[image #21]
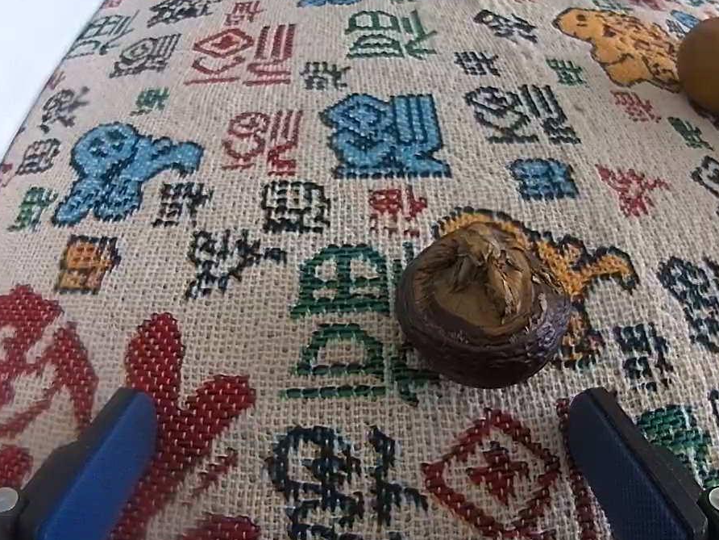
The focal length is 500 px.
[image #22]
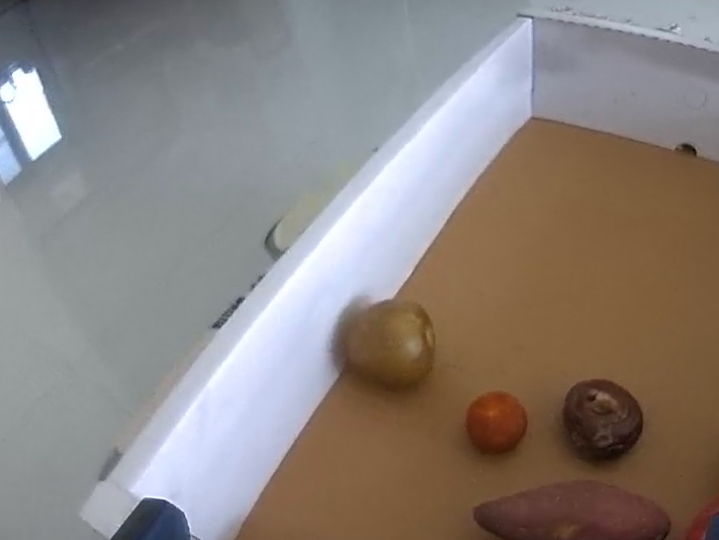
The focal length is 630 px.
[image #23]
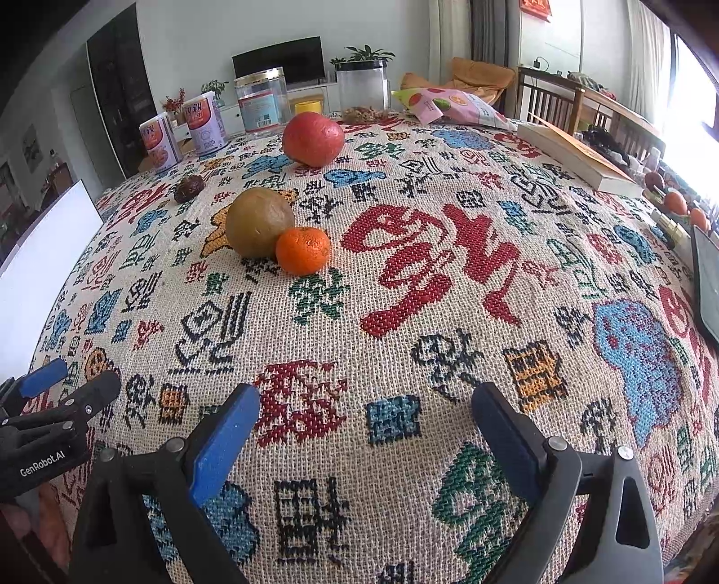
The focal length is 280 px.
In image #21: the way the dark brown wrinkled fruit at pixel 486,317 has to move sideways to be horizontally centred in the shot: left.
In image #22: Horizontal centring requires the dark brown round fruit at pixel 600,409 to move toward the left.
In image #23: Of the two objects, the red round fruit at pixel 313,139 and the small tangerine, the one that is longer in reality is the red round fruit.
